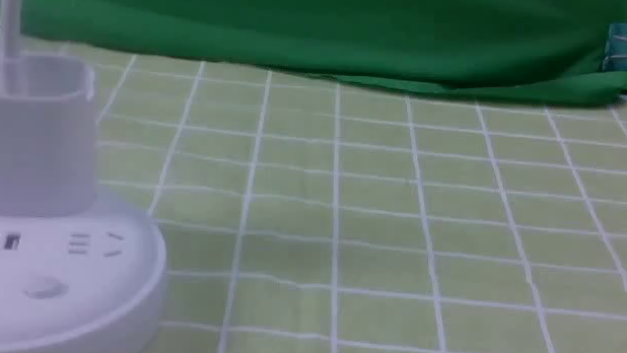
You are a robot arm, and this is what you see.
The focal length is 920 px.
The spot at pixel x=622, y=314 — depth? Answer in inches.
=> 17.5 in
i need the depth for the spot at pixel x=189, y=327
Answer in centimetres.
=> 39.7 cm
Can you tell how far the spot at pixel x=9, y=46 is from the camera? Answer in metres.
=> 0.393 m
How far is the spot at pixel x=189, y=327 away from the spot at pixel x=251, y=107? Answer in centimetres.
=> 24.4 cm
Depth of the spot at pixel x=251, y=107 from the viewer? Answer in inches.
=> 24.1 in
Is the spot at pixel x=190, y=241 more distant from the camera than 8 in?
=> yes
